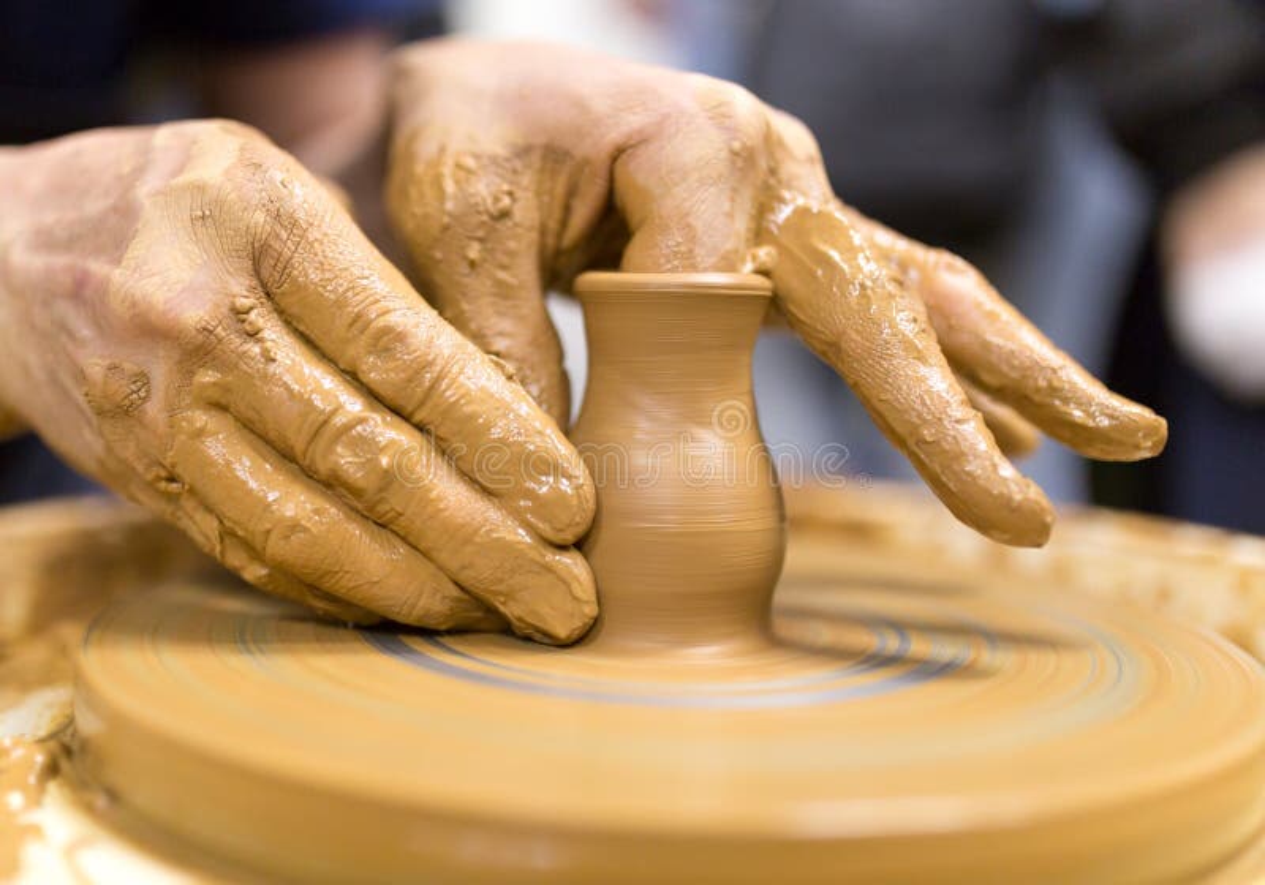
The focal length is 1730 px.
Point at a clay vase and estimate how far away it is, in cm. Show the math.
Pixel: (679, 465)
Endpoints: (666, 275), (688, 651)
Size in pixels = √((688 − 666)² + (651 − 275)²) = 377 px
Physical size ≈ 8.4 cm
Depth = focal length × physical size / size in pixels = 1730 × 8.4 / 377 = 38.5 cm
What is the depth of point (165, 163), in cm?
39.4
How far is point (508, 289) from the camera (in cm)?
42.2
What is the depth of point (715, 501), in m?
0.38
